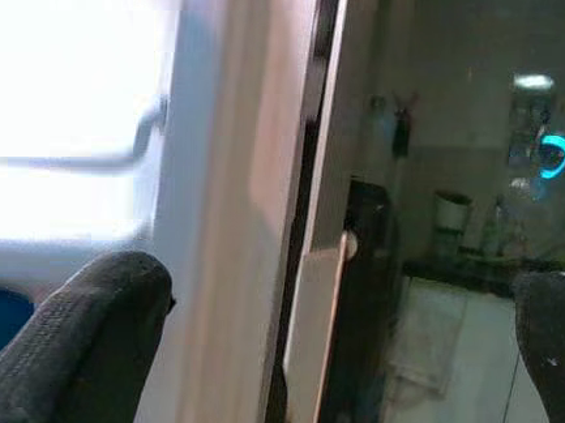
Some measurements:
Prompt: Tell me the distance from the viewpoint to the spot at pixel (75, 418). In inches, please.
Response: 2.5 in or so.

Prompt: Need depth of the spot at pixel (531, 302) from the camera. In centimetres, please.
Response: About 9.3 cm from the camera.

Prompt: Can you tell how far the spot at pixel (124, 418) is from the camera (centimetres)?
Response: It's 8.0 cm away.

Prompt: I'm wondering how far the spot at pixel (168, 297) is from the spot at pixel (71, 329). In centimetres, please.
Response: It's about 3.5 cm.

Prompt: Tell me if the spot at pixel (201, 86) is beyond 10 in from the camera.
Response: no

